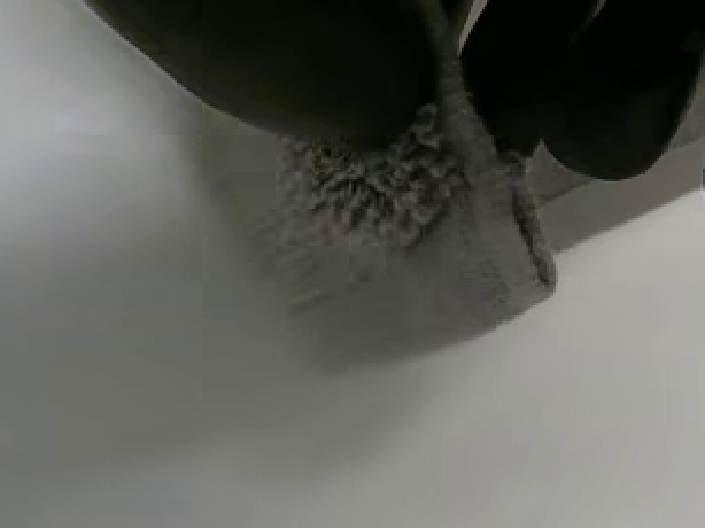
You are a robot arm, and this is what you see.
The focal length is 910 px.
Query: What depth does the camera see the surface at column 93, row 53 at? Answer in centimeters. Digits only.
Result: 24.3
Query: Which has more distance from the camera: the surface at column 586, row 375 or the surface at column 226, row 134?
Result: surface at column 586, row 375
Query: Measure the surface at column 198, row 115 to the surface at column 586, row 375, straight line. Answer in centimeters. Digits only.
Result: 14.9
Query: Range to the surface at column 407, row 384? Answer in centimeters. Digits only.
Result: 26.7
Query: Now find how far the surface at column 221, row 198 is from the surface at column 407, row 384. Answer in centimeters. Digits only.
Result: 7.5
